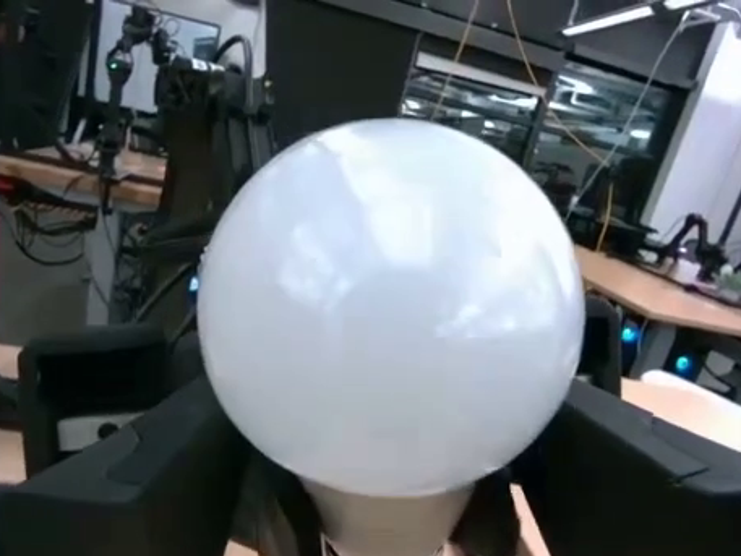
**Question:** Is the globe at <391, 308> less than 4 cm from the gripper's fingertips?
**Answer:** no

